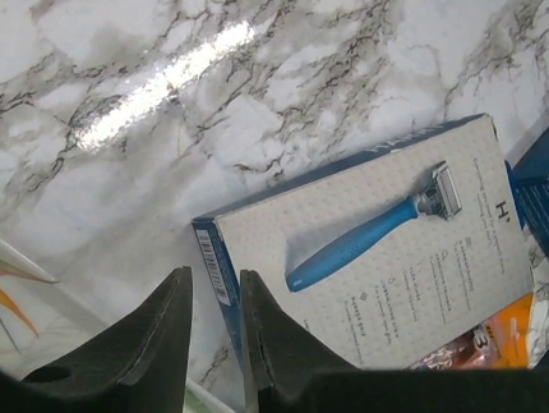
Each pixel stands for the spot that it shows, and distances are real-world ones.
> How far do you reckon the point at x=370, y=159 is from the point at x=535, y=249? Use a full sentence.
The distance separating the point at x=370, y=159 and the point at x=535, y=249 is roughly 18.3 centimeters.
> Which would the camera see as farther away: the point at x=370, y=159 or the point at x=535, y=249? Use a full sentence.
Between the point at x=370, y=159 and the point at x=535, y=249, the more distant from the lens is the point at x=535, y=249.
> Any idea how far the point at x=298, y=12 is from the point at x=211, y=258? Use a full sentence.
The distance from the point at x=298, y=12 to the point at x=211, y=258 is 15.0 centimeters.
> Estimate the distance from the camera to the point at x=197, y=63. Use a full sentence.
In this image, the depth of the point at x=197, y=63 is roughly 25.7 centimeters.
